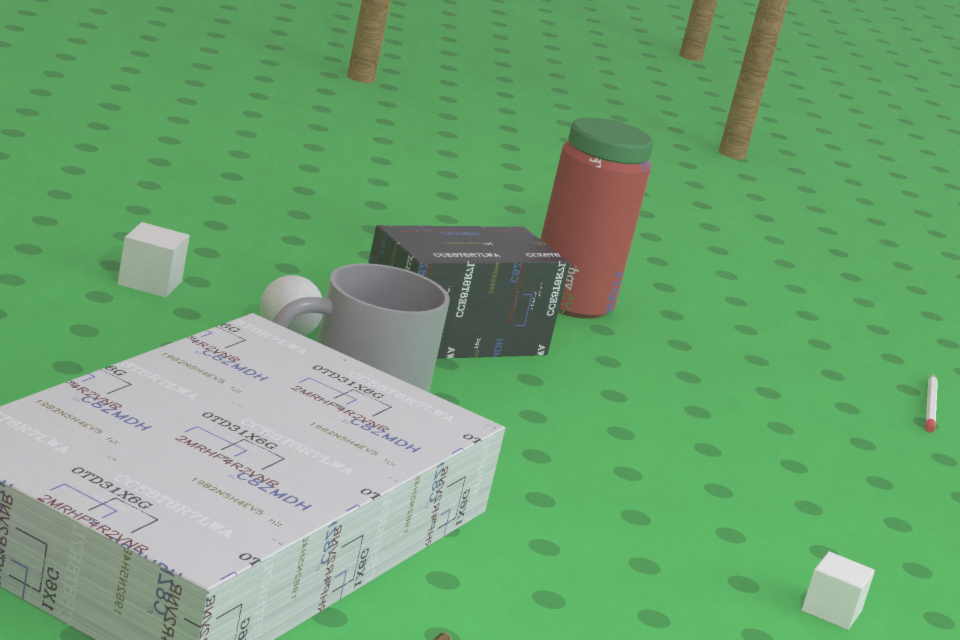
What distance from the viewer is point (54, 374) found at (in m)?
1.228

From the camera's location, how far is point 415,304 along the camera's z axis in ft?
4.261

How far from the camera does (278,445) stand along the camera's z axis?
107.6cm

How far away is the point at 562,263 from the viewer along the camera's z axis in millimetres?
1394

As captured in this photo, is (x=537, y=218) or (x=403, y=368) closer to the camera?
(x=403, y=368)

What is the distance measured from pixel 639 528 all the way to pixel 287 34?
3.315ft

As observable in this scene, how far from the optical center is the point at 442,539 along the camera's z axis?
1.139m

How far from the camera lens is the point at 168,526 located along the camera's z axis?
97.1cm

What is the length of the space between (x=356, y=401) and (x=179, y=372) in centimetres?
10.2

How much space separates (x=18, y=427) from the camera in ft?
3.383

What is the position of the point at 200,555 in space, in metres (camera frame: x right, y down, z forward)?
(-0.133, 0.112, 0.952)

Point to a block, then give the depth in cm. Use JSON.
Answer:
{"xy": [838, 590], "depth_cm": 113.8}

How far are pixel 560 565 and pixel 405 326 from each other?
188 mm

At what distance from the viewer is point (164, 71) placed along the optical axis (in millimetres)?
1861

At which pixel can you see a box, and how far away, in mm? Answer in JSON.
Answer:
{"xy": [483, 284], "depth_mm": 1368}

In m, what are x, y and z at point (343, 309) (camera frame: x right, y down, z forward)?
(-0.084, -0.006, 1.238)

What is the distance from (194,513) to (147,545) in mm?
43

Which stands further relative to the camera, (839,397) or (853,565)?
(839,397)

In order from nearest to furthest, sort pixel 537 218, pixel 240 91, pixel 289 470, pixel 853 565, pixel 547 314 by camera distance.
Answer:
pixel 289 470, pixel 853 565, pixel 547 314, pixel 537 218, pixel 240 91
